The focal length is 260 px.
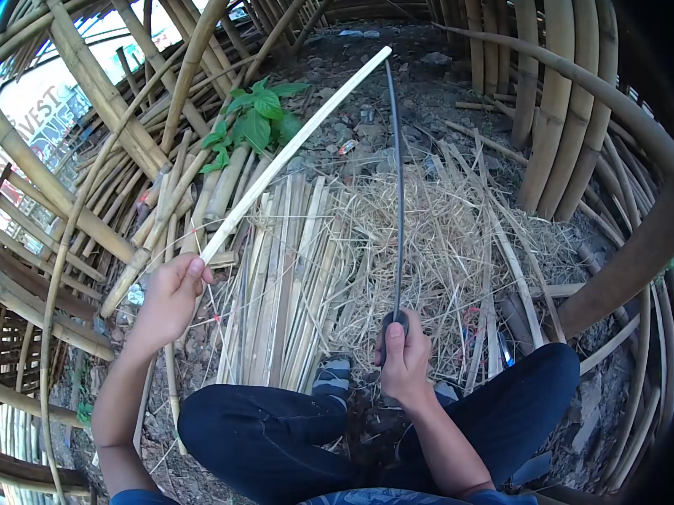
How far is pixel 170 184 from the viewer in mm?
994

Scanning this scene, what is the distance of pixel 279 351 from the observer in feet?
2.223

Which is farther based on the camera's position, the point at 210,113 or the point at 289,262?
the point at 210,113

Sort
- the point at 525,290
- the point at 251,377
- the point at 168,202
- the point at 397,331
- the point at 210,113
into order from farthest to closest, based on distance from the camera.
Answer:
the point at 210,113, the point at 168,202, the point at 251,377, the point at 525,290, the point at 397,331

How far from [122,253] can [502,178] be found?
5.709ft

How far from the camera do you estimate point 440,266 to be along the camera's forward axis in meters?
0.709

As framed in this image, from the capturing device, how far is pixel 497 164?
3.049 feet

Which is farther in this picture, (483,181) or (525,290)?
(483,181)

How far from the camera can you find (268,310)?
749mm

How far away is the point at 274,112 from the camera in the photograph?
0.974 metres

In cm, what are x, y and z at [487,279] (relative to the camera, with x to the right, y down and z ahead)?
(44.0, 7.5, 66.0)

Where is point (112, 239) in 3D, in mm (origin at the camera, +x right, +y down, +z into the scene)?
(-1053, -71, 883)

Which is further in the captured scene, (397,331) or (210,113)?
(210,113)

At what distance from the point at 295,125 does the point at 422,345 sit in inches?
42.79

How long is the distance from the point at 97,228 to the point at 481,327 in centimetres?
154.5

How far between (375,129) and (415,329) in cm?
115.2

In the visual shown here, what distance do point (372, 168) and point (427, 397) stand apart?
3.071 feet

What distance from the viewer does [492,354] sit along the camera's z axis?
22.32 inches

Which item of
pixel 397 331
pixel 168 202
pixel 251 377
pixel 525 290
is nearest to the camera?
pixel 397 331

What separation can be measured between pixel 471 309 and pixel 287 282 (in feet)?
1.820

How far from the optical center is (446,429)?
0.867 ft

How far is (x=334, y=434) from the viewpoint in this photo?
49.6 cm

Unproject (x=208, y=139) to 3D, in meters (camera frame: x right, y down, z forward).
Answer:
(-0.612, -0.565, 1.073)
